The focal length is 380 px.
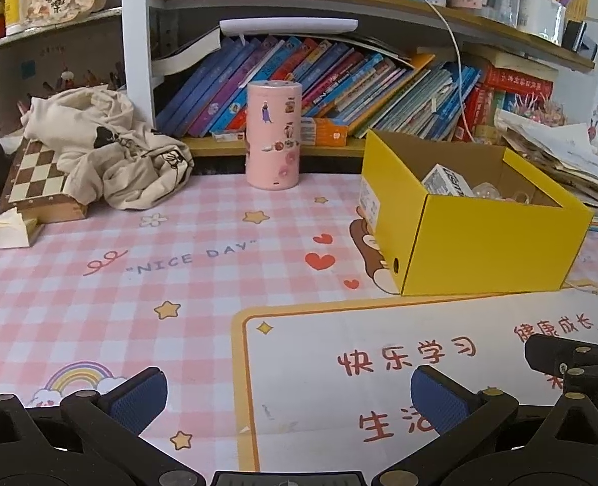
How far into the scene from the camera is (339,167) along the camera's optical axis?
0.710m

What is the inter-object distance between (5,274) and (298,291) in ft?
1.217

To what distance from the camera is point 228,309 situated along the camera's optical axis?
13.86 inches

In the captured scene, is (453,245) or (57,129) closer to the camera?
(453,245)

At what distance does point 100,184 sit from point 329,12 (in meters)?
0.505

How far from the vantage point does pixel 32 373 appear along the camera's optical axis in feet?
0.851

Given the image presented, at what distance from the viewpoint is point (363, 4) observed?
1.787ft

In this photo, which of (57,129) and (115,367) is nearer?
(115,367)

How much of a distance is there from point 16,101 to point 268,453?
0.955 meters

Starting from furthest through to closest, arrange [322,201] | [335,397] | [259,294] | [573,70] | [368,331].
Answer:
[573,70], [322,201], [259,294], [368,331], [335,397]

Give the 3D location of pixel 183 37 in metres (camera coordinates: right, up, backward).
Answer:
(-0.254, 0.469, -0.733)

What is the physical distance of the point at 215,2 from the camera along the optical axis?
0.573 m

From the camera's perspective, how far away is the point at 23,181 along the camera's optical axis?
45.8cm

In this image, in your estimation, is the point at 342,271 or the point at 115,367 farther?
the point at 342,271

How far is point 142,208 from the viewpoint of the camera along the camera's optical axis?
512 millimetres

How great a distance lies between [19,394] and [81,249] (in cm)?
22.5

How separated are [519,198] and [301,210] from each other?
1.078ft

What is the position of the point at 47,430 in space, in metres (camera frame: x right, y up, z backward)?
(-0.066, -0.047, -0.073)

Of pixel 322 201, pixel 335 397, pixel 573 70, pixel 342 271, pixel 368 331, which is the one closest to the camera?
pixel 335 397

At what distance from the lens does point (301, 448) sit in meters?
0.235

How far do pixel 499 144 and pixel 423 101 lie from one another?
205 millimetres

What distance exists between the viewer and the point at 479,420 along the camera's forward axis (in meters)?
0.075

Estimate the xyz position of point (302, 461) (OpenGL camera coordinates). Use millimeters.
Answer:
(3, -148, -226)
